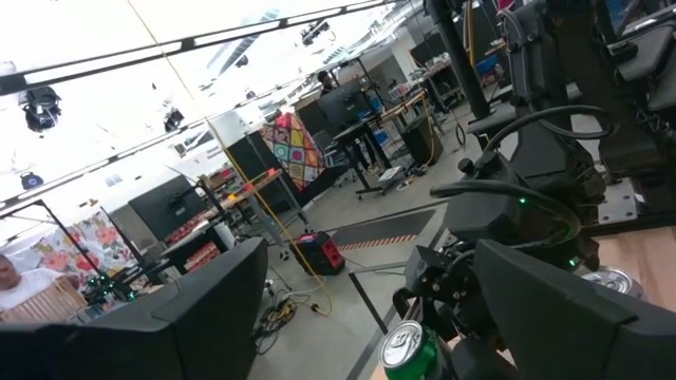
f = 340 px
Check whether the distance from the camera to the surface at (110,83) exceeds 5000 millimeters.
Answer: no
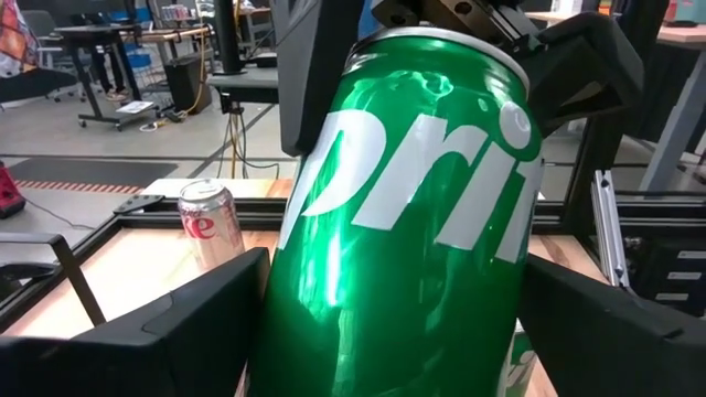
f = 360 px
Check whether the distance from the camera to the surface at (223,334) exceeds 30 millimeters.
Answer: yes
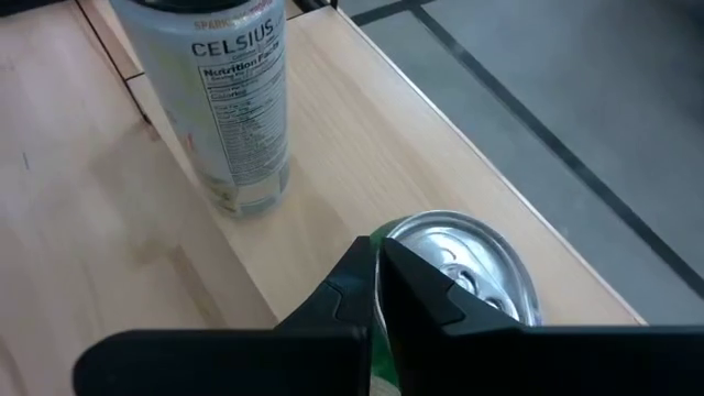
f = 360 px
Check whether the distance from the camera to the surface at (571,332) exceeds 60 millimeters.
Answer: no
